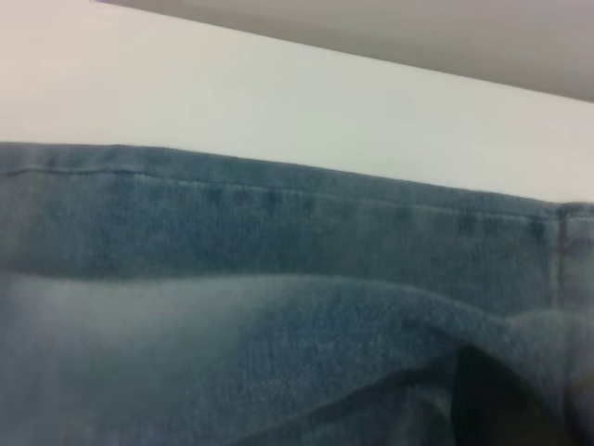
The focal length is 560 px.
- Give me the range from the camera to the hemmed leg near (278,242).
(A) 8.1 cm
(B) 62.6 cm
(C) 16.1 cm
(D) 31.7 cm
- (D)
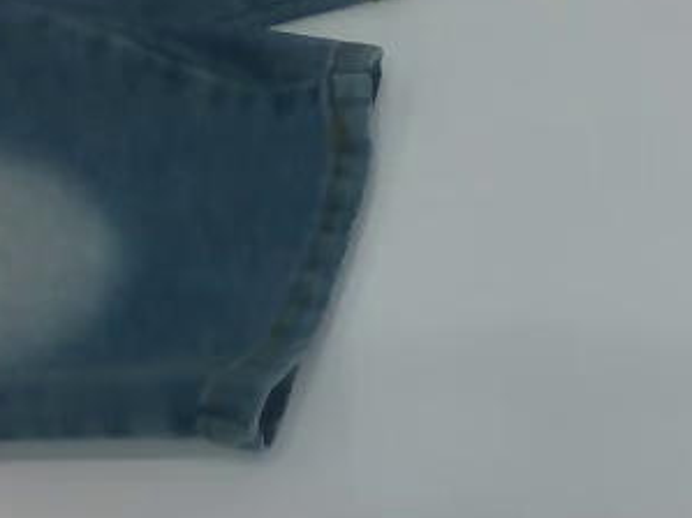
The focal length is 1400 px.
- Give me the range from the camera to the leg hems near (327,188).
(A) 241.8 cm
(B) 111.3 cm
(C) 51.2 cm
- (C)
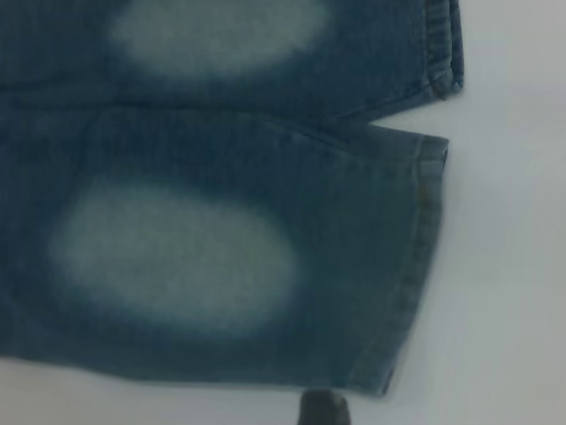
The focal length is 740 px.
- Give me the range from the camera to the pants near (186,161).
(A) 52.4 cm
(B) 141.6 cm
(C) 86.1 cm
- (A)
